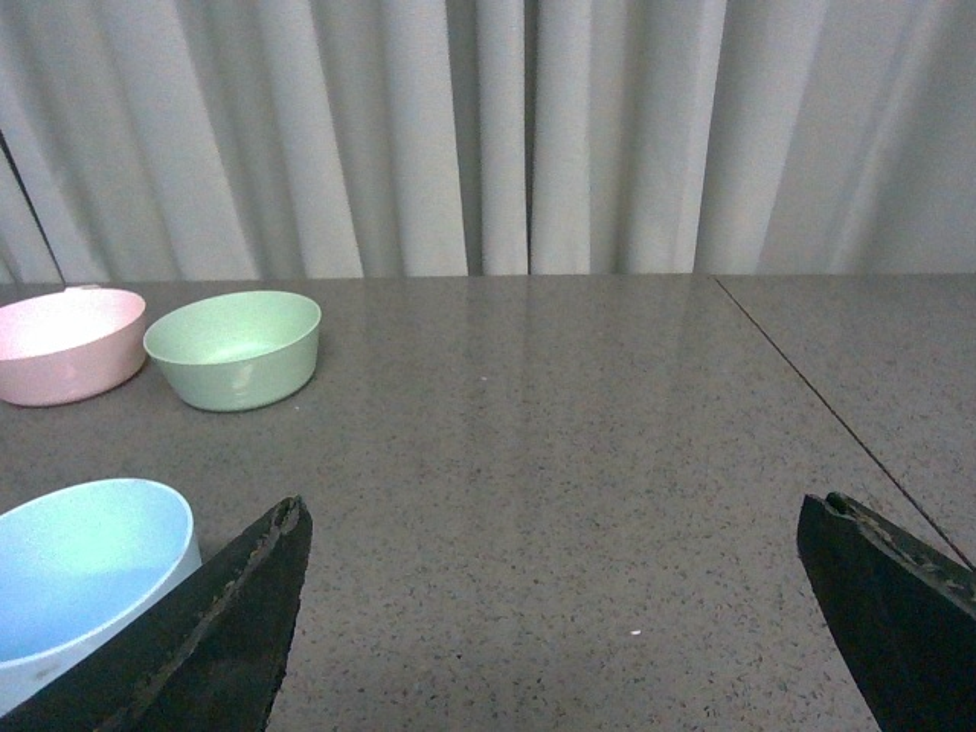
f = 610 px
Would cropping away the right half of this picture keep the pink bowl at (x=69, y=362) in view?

yes

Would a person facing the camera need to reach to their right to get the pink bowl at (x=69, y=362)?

yes

